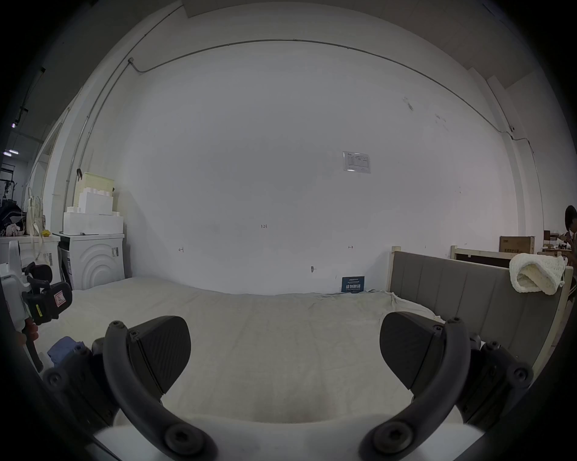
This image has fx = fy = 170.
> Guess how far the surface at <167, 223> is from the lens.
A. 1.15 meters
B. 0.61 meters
A
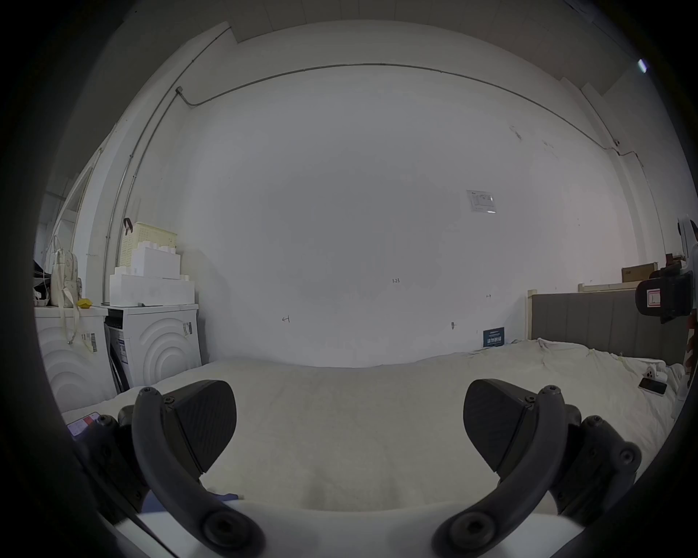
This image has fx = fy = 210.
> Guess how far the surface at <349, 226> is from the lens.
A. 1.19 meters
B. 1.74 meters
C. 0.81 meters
A
